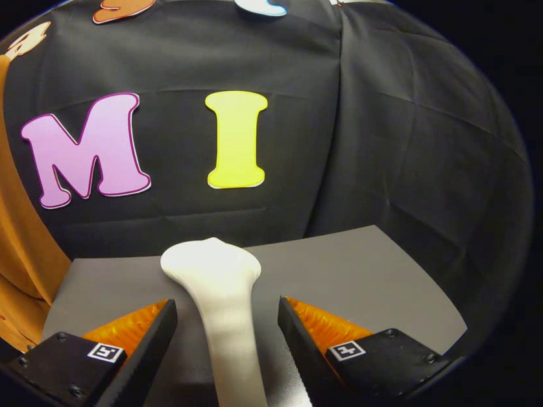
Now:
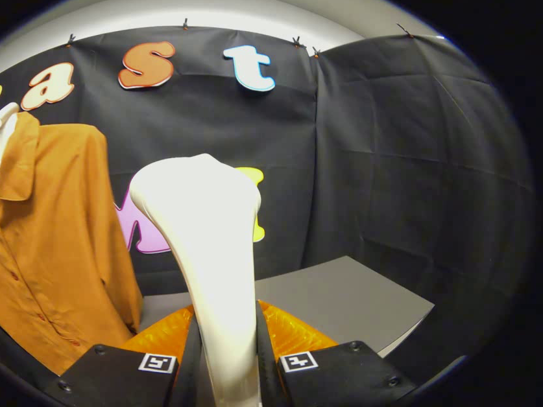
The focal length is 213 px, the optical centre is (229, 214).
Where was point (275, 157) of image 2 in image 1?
[285, 85]
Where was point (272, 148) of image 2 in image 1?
[281, 74]
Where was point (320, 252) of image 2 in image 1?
[336, 210]
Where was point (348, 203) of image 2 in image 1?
[375, 157]
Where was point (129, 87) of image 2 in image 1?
[102, 22]
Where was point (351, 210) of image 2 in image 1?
[379, 165]
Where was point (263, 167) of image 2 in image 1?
[267, 93]
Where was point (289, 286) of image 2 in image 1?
[278, 271]
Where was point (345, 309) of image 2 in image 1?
[362, 328]
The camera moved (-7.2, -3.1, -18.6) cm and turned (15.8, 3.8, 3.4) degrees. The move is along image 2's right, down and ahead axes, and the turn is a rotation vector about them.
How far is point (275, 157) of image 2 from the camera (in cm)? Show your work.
Same point in image 1: (285, 85)
Lens distortion: too large to triangulate
Depth by eye ≈ 83.0 cm
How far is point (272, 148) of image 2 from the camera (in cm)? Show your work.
Same point in image 1: (281, 74)
Lens distortion: too large to triangulate
Depth by eye ≈ 81.5 cm
